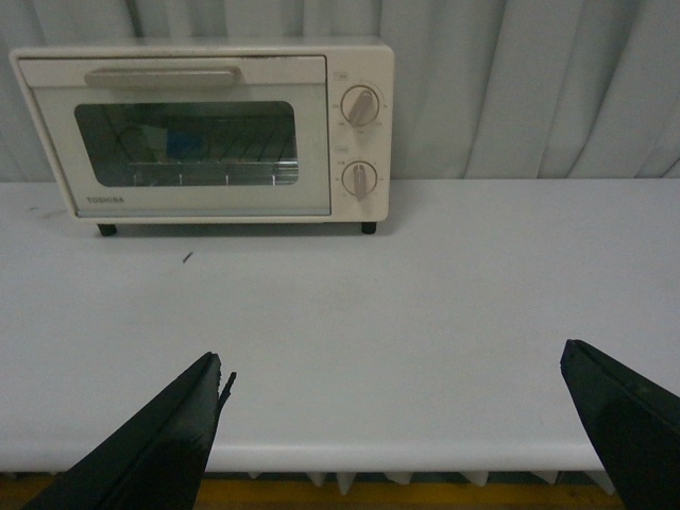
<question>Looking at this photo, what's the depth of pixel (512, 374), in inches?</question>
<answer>13.0</answer>
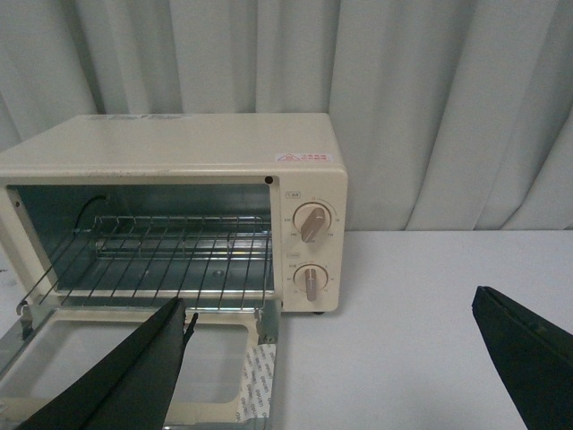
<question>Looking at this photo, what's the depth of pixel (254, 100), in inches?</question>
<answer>19.3</answer>
